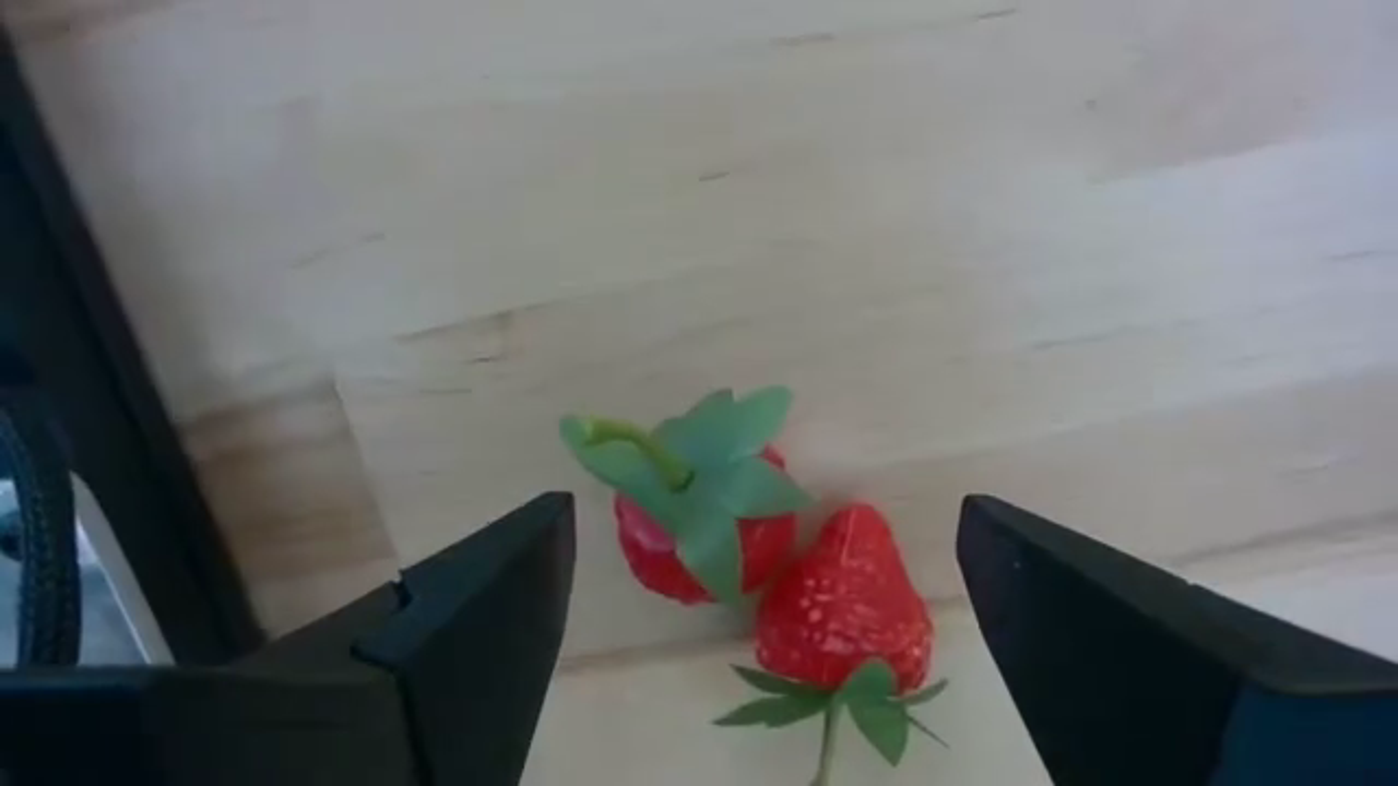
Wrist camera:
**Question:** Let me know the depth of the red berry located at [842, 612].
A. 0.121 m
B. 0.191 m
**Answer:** A.

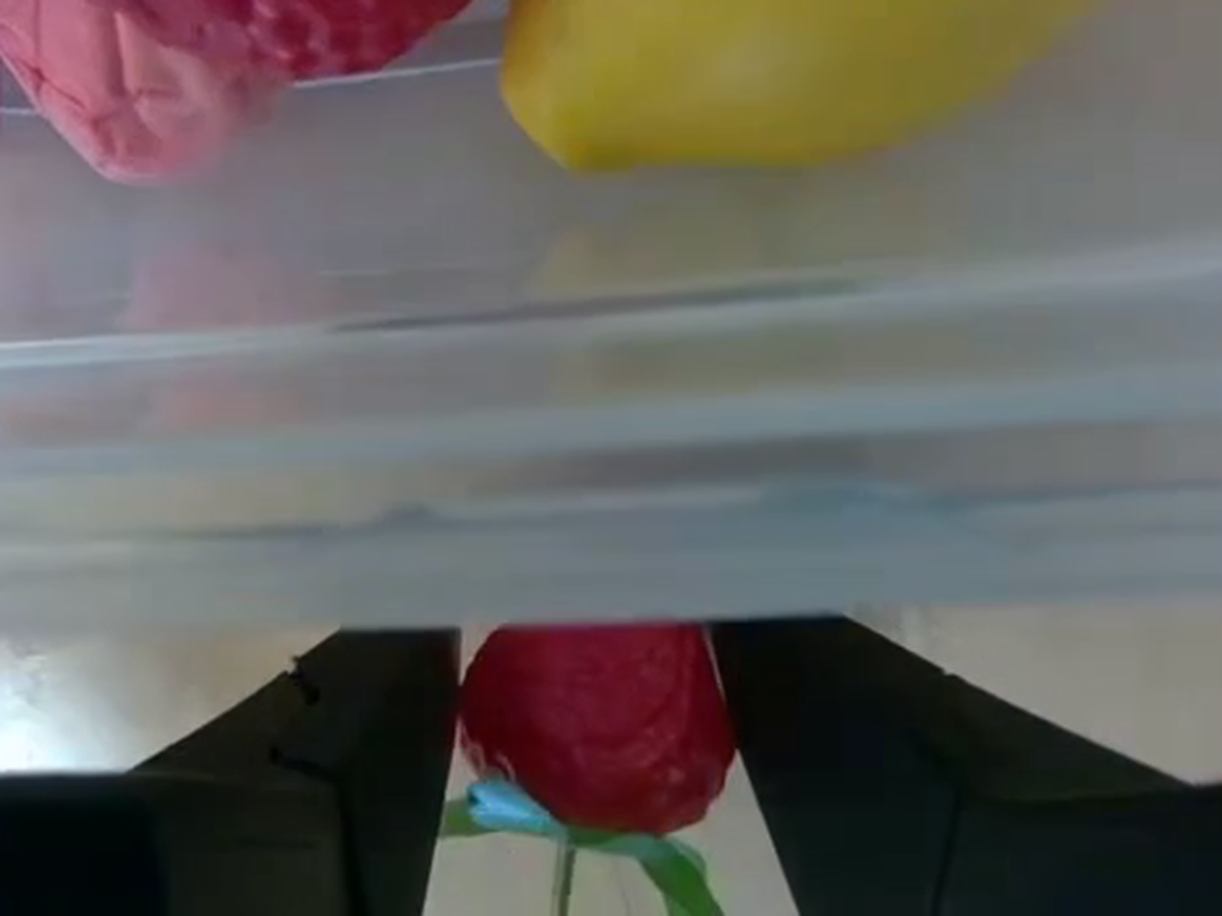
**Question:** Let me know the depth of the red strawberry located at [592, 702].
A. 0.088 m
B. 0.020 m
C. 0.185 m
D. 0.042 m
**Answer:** A.

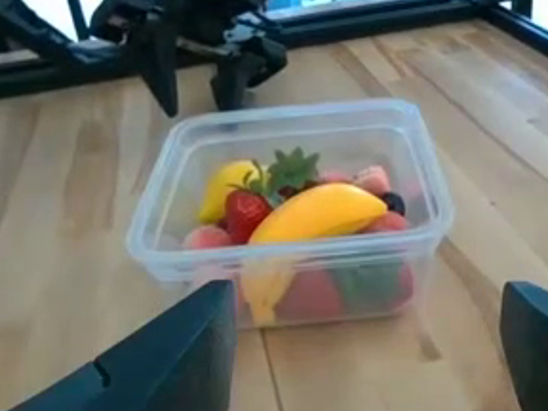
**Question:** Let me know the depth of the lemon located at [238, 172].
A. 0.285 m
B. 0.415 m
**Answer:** B.

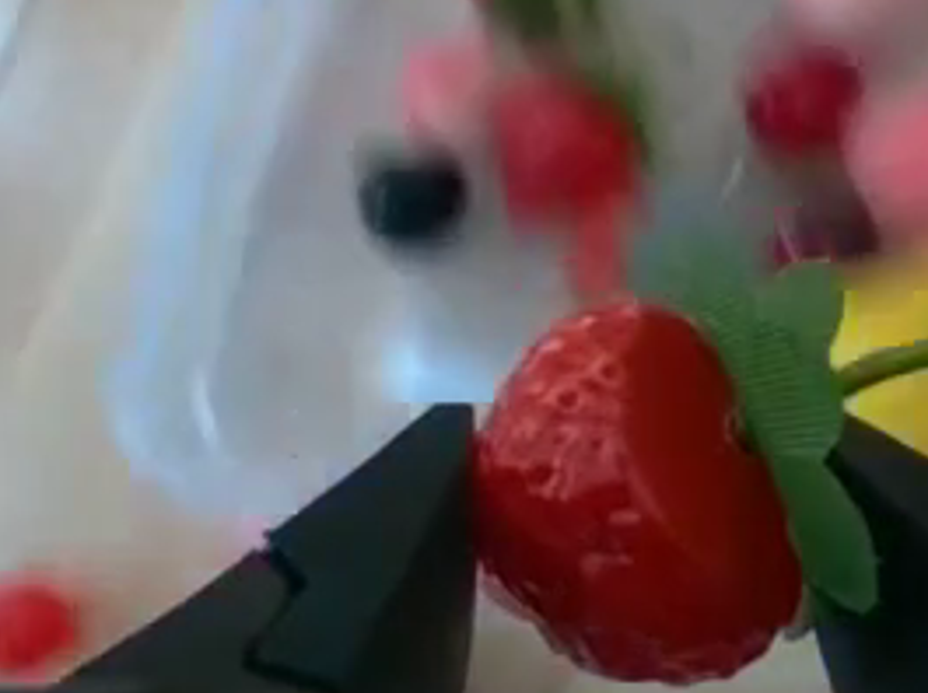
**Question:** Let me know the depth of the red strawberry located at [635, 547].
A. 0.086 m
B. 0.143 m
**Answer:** A.

